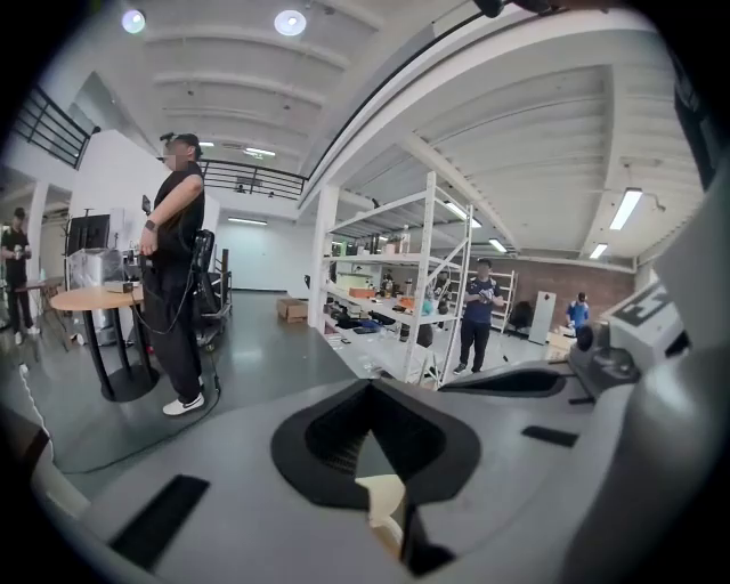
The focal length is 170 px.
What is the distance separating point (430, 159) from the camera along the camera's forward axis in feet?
5.129

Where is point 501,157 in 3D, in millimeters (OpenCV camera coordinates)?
(1565, -1713, 1468)

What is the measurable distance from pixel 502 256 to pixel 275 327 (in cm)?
650.4

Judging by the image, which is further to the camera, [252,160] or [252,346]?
[252,160]

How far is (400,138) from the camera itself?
1326 millimetres

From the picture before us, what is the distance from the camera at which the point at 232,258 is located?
397.3 centimetres

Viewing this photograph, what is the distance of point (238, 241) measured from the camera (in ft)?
13.086

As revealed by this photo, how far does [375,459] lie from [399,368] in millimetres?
642

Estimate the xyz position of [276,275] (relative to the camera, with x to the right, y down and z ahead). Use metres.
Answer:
(-2.860, -0.678, 4.746)

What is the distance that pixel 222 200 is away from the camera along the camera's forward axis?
2832 mm

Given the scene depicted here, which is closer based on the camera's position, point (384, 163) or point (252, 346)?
point (252, 346)

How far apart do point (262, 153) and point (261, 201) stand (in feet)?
9.804

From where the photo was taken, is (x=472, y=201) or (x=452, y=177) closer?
(x=452, y=177)

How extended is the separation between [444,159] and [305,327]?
2948 mm

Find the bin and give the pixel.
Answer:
[383,497]

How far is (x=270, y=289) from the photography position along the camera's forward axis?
15.493ft

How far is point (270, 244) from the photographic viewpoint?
177.07 inches

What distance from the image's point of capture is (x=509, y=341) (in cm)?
403.8
